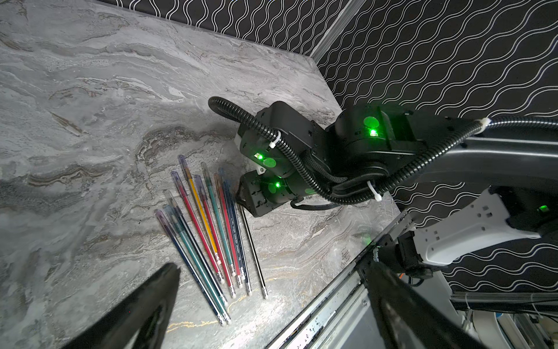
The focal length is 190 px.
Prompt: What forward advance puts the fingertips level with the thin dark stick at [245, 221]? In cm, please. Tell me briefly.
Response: Approximately 22.7 cm.

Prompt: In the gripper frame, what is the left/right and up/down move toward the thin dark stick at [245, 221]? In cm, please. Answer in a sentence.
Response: Shift 5.6 cm to the left and 17.0 cm down.

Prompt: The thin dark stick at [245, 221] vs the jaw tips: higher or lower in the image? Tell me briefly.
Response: The thin dark stick at [245, 221] is higher in the image.

